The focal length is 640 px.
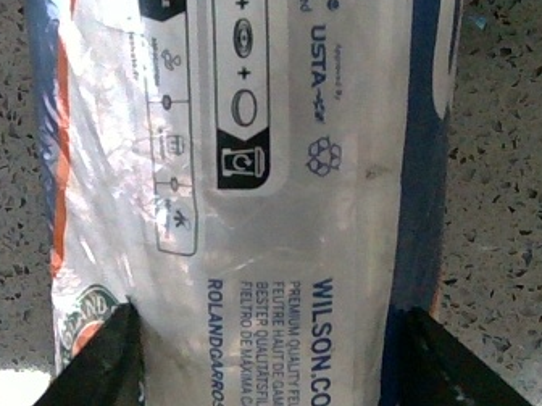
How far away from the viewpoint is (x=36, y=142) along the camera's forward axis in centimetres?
15.0

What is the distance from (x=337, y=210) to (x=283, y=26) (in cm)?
2.3

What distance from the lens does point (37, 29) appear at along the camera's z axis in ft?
0.28

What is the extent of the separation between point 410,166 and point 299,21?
0.03m

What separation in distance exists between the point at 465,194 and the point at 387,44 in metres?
0.08

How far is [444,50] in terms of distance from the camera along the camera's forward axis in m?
0.09

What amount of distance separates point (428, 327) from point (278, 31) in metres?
0.05

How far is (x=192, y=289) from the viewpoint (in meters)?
0.08

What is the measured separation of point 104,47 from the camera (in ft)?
0.26

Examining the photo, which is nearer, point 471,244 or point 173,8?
point 173,8

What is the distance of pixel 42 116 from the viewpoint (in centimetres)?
9.0

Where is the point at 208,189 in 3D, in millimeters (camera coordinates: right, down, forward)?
(-8, -2, 79)

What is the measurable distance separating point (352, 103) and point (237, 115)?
14mm

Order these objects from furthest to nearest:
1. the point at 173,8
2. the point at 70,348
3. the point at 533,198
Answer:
the point at 533,198 → the point at 70,348 → the point at 173,8

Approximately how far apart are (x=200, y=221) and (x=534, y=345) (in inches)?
4.11

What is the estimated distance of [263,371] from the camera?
0.279 feet

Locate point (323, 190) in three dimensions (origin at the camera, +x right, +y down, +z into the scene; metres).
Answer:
(0.006, -0.001, 0.079)

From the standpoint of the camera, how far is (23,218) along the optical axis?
15.6 centimetres

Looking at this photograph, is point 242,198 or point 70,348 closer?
point 242,198

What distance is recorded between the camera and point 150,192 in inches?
3.20

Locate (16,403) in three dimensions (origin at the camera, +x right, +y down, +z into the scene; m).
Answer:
(-0.069, 0.055, 0.169)

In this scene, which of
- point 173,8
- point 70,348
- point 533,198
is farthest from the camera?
point 533,198
